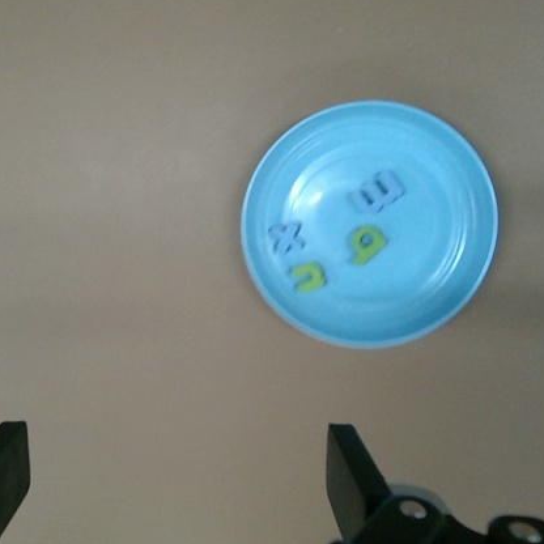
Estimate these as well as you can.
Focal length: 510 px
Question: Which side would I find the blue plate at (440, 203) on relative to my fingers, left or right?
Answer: right

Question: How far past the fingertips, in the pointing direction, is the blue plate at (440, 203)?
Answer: 9.9in

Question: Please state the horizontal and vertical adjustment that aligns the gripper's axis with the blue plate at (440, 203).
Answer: 7.7in right, then 3.4in up

